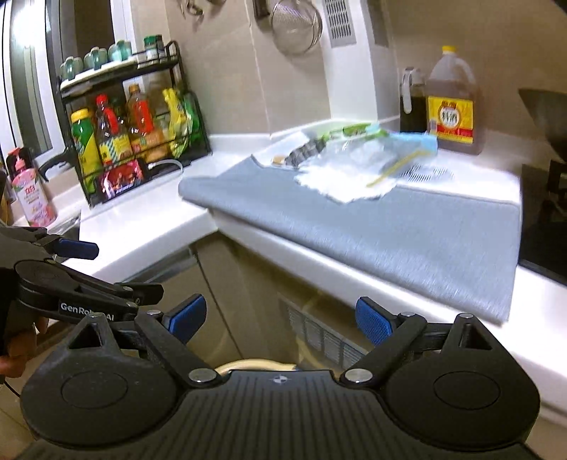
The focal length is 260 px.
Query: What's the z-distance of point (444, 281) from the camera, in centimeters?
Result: 17.6 cm
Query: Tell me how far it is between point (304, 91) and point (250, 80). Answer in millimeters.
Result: 144 mm
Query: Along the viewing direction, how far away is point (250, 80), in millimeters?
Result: 539 mm
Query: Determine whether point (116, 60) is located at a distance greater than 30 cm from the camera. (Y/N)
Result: Y
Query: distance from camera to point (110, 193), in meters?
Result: 0.606 m
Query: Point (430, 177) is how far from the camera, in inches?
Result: 13.6 in
